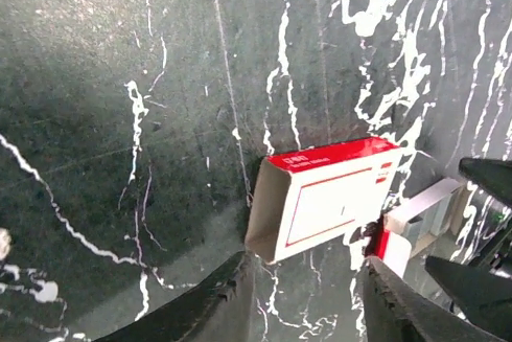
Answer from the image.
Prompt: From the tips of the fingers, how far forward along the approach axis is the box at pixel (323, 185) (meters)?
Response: About 0.028 meters

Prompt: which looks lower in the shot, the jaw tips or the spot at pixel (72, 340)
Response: The spot at pixel (72, 340)

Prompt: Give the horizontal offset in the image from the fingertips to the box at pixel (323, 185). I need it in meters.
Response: 0.006 meters to the right

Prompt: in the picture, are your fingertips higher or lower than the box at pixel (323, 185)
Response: Lower

